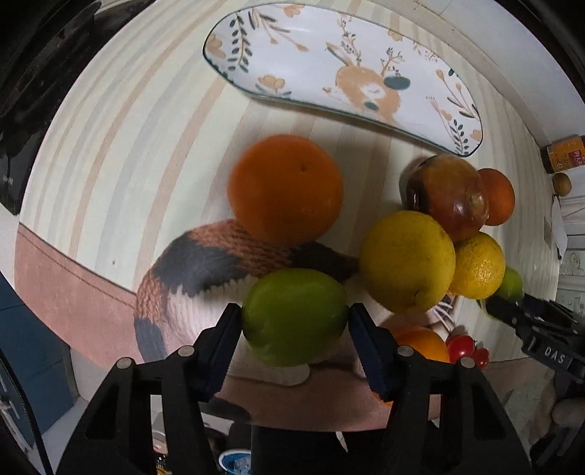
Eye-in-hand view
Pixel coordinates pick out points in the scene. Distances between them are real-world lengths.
straight-line distance the spot at pixel (378, 67) to the spot at pixel (425, 192):
0.141 m
straight-line distance the spot at pixel (196, 73) to the spot at pixel (429, 263):
0.225 m
the spot at pixel (323, 128) / the spot at pixel (304, 349) distance:
0.150 m
